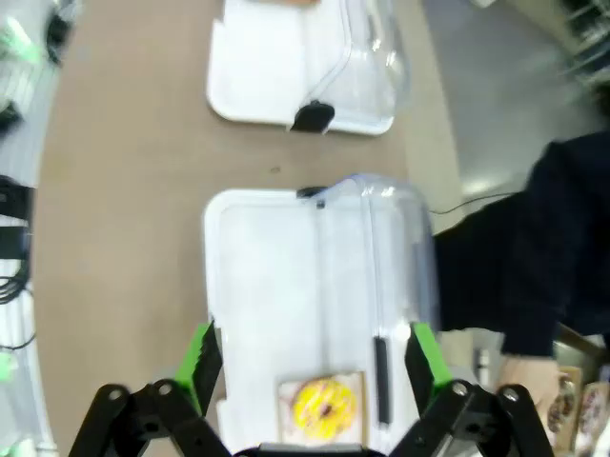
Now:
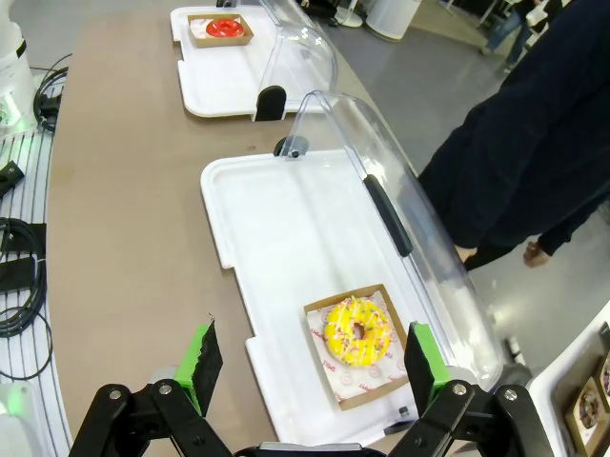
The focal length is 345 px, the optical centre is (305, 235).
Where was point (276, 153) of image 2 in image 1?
[300, 195]
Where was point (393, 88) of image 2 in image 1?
[461, 56]
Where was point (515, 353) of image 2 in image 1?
[482, 365]
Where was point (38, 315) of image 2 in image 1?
[26, 291]
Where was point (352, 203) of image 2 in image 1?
[367, 265]
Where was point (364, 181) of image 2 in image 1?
[373, 339]
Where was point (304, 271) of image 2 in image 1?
[292, 338]
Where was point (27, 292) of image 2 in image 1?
[15, 264]
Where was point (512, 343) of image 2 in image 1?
[482, 355]
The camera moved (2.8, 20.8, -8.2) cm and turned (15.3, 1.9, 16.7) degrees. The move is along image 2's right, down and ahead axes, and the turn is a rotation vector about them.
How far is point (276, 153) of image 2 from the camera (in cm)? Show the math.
Same point in image 1: (300, 195)
Lens distortion: small
Corrected for the turn = (300, 195) rotated by (-15.3, -1.9, -16.7) degrees = (291, 291)
Shift in y = 291 - 153 = 138 px
Pixels from centre = 291 - 235 = 56 px
Depth = (focal length * move down - pixels from centre * move ahead) / shift = (345 * 20.8 - 56 * (-8.2)) / 138 = (7176 - (-459.2)) / 138 = 7635.2 / 138 = 55.3 cm
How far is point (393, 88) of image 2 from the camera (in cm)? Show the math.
Same point in image 1: (461, 56)
Lens distortion: too large to triangulate
Estimated depth ≈ 254.1 cm
